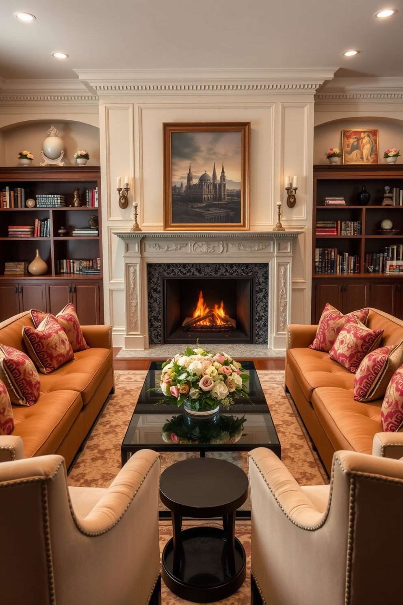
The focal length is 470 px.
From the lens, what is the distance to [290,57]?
470cm

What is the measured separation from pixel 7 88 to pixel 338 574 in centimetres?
590

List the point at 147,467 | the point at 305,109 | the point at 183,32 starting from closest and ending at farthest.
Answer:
the point at 147,467
the point at 183,32
the point at 305,109

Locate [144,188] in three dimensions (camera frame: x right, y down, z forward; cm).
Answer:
(-65, -130, 532)

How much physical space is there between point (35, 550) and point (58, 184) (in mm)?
5457

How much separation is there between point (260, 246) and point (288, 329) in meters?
1.66

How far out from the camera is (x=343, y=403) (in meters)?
2.59

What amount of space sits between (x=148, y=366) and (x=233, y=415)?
2.25 m

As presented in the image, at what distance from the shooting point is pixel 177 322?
19.7 feet

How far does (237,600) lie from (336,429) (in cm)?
93

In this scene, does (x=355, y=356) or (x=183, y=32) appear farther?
(x=183, y=32)

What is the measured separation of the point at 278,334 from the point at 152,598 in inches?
156

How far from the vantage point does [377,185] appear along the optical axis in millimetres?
5910

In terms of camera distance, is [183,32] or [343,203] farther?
[343,203]

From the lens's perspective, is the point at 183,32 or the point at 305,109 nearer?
the point at 183,32

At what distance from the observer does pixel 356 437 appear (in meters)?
2.16

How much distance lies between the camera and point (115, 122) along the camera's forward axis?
5227 mm

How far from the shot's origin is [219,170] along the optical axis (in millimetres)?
5293

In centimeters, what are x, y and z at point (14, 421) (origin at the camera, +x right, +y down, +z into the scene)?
(-95, 61, 237)

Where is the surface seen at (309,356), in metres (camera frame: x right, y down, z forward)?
(0.83, 0.41, 3.56)

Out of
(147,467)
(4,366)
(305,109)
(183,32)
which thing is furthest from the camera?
(305,109)

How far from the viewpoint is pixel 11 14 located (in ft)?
12.3

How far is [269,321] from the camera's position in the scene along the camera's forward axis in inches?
216
